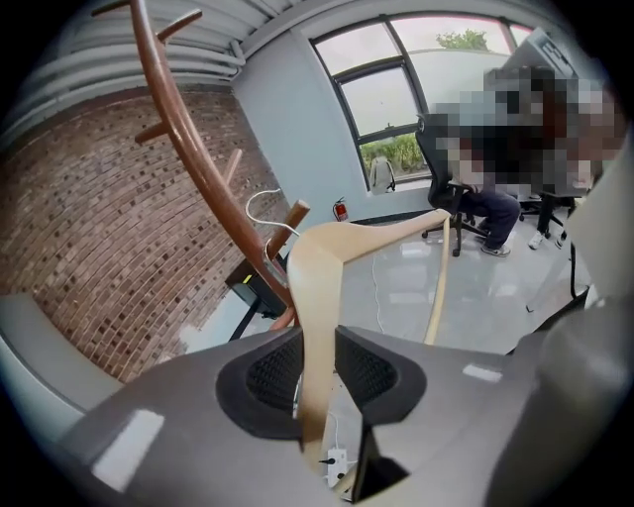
Depth reading at the point at (278, 120)? Measure in centimeters.
142 centimetres
distance the point at (426, 243) and the point at (327, 190)
Measure in centimeters.
132 centimetres
How far is the point at (337, 165) to the point at (283, 194)? Measure in centimeters.
87 centimetres
which one closer to camera, the point at (337, 165) or the point at (322, 199)?
The point at (337, 165)
Can you tell how far the point at (327, 190) is from the camera? Measure in centimeters.
186 centimetres
Work out how far the point at (283, 194) is from the camera's viewpoint. Measure in centimeters.
207 centimetres
Distance of the point at (426, 243) from the lens? Measure in centimeters.
126 centimetres
Looking at this photo, what's the depth of the point at (361, 167)? Measure in centimeters.
165 centimetres
